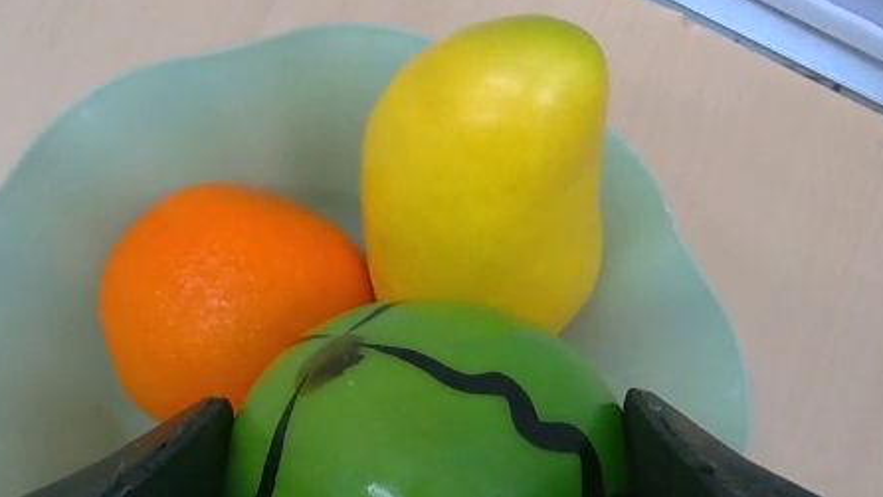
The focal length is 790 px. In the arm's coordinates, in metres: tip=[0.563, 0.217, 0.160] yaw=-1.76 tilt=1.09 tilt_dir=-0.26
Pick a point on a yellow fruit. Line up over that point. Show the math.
Yellow fruit: at (482, 167)
Going straight down, the gripper lands at: (429, 413)
Offset right in the image ≈ 0.012 m
Offset up in the image ≈ 0.052 m
Image right, in the arm's axes = (cos(yaw), sin(yaw)) = (cos(-1.76), sin(-1.76)) = (-0.188, -0.982)
Image up, in the arm's axes = (-sin(yaw), cos(yaw)) = (0.982, -0.188)
Move = offset right × image right + offset up × image up = 0.012 × (-0.188, -0.982) + 0.052 × (0.982, -0.188) = (0.049, -0.022) m
Target = tip + move = (0.563, 0.217) + (0.049, -0.022) = (0.612, 0.195) m
Distance to move = √(0.049² + (-0.022)²) = 0.054 m
Lined up before the move (within 0.02 m)? 0.054 ≥ 0.02, so no
